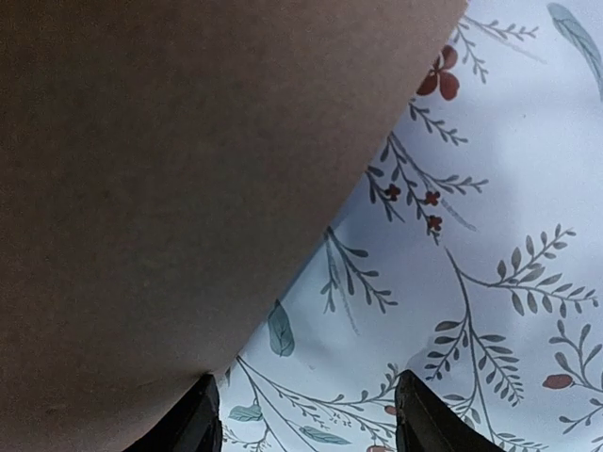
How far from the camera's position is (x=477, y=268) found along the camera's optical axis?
0.075 m

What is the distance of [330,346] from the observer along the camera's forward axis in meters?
0.103

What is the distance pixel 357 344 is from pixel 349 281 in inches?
0.92

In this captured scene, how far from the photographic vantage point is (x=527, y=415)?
81mm

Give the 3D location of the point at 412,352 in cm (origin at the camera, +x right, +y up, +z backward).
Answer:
(3.4, -4.0, -9.1)

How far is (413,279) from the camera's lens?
0.084 meters

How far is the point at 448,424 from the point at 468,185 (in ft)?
0.188

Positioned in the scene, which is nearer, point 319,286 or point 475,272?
point 475,272

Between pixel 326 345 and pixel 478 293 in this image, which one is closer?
pixel 478 293

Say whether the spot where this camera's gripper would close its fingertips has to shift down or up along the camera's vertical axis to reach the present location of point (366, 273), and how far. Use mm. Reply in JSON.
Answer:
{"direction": "up", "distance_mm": 39}

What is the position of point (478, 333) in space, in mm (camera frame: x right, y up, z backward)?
(51, -32, -80)

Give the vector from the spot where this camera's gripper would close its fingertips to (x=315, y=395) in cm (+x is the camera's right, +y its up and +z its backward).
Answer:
(0.4, -1.5, -2.1)

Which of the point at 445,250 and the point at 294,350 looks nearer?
the point at 445,250

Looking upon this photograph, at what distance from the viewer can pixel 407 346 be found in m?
0.091

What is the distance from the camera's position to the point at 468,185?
0.070 metres

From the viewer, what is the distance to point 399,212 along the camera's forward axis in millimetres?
79

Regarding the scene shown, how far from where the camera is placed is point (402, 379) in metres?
0.087

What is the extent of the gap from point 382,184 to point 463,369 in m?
0.064

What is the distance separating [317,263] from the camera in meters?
0.094

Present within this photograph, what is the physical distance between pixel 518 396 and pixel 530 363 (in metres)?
0.016

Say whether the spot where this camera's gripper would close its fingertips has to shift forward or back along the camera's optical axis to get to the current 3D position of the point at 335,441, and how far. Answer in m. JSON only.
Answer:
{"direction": "forward", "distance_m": 0.027}

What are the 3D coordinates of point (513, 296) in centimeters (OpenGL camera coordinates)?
(5.7, -1.9, -7.3)

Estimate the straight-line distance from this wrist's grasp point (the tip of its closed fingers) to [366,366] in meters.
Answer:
0.022

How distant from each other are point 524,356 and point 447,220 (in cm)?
5.1
